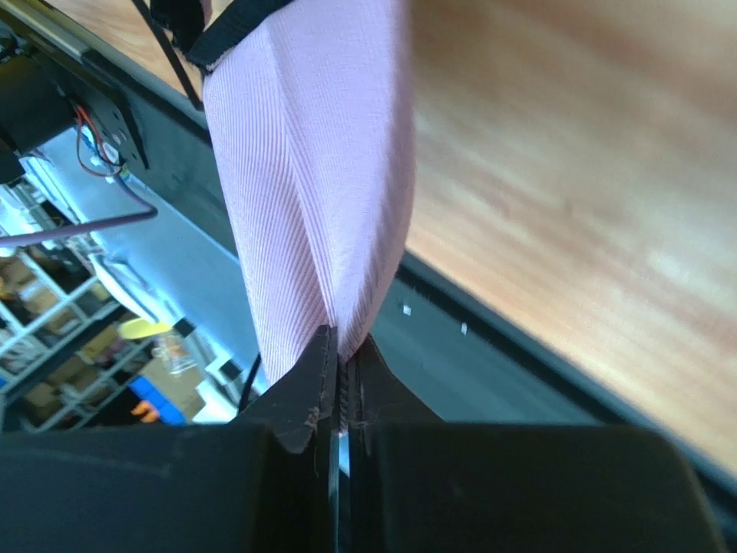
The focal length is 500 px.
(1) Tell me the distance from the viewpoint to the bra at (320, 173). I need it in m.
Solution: Estimated at 0.142 metres.
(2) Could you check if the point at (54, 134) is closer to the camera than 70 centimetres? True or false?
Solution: True.
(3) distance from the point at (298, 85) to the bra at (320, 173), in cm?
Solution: It's about 2.7 centimetres.
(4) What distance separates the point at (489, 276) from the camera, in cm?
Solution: The point at (489, 276) sits about 21.0 centimetres away.
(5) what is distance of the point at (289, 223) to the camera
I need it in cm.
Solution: I'd say 15.5 centimetres.
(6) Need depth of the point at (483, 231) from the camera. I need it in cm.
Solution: Looks like 19.4 centimetres.
